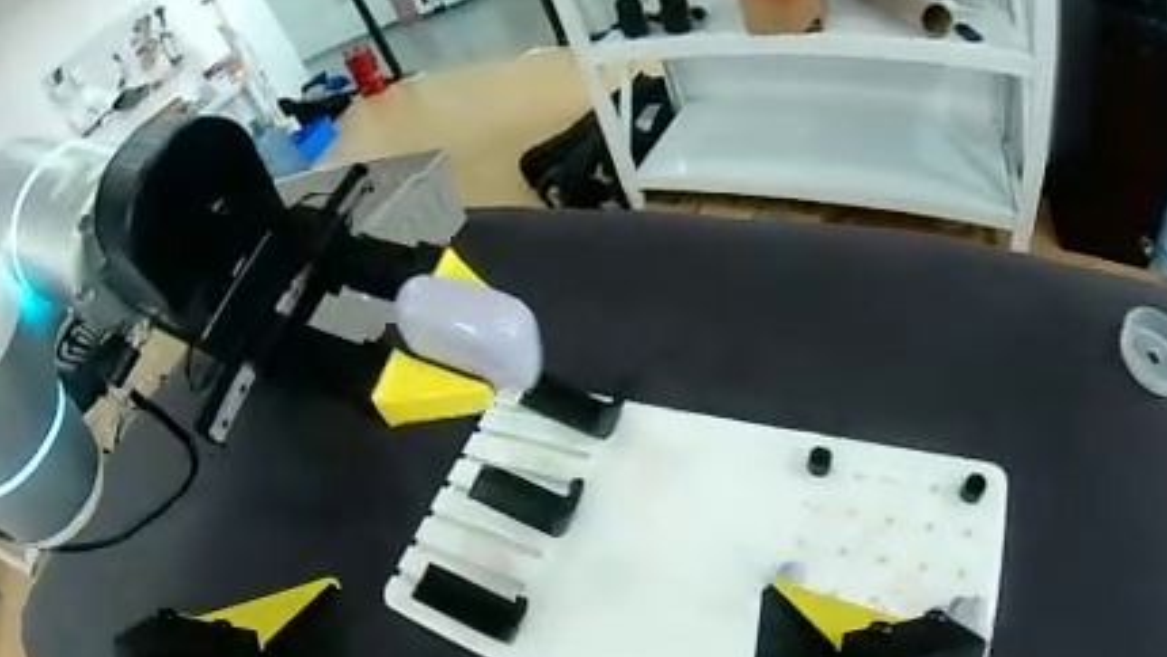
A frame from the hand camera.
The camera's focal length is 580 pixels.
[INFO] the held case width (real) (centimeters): 3
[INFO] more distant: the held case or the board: board
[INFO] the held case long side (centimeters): 5
